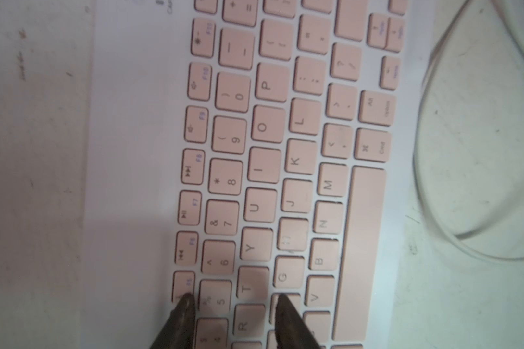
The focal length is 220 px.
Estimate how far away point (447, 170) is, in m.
0.12
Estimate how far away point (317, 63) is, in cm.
9.8
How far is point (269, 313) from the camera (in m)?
0.10
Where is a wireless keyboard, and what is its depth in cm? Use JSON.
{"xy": [129, 159], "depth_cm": 8.9}
